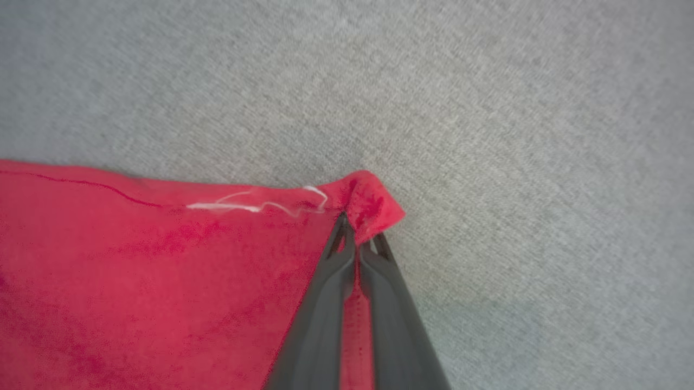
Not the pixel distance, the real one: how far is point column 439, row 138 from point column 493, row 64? 3.6 centimetres
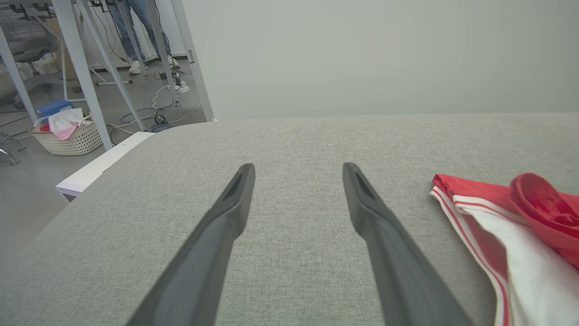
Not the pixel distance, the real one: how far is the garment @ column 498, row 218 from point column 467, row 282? 6.1 centimetres
